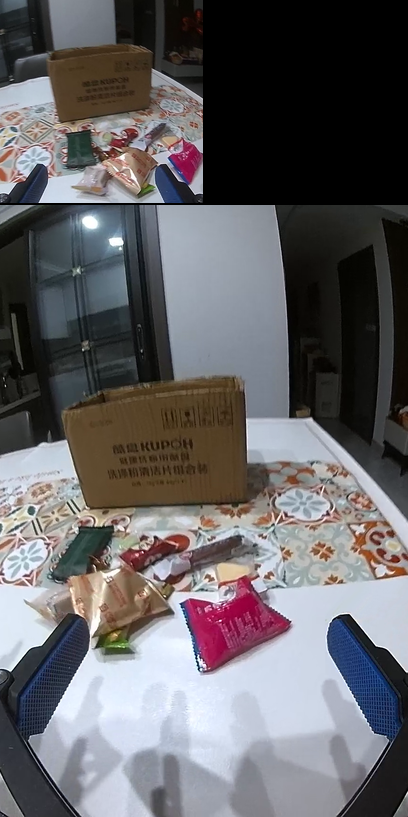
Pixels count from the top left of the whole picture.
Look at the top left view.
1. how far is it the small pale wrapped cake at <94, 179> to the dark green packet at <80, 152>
about 80 mm
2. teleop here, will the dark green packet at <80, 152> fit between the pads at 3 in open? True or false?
true
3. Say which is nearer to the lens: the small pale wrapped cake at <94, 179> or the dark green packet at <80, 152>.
the small pale wrapped cake
